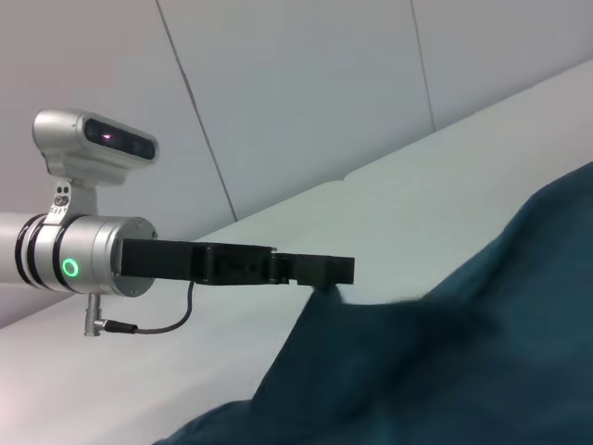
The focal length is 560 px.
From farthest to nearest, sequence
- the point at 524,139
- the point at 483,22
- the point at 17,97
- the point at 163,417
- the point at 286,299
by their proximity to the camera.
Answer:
the point at 483,22 → the point at 524,139 → the point at 17,97 → the point at 286,299 → the point at 163,417

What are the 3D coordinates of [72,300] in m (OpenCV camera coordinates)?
(-0.316, 0.105, 0.781)

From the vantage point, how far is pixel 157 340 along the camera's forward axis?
24.18 inches

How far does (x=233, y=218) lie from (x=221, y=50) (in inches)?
9.99

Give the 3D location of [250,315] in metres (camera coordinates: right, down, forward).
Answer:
(-0.055, 0.097, 0.603)

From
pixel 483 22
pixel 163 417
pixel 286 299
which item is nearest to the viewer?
pixel 163 417

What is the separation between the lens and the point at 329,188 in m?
0.88

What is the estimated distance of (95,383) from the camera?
57.4 cm

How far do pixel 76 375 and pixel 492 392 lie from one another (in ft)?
1.39

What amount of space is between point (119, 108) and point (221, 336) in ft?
1.22

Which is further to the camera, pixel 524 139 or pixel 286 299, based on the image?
pixel 524 139

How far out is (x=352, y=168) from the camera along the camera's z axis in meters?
0.94

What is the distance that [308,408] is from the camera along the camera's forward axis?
434 millimetres

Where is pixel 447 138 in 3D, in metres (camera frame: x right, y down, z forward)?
(0.239, -0.141, 0.922)

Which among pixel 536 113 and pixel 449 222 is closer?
pixel 449 222

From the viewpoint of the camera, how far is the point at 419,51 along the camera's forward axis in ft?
3.04

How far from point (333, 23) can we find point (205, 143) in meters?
0.26

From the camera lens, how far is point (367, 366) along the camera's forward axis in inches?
17.78

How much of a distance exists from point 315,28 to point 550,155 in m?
0.38

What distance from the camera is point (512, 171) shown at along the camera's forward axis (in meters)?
0.74

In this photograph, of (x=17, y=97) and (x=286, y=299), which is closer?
(x=286, y=299)

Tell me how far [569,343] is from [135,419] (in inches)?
14.33

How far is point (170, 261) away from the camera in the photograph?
365 mm
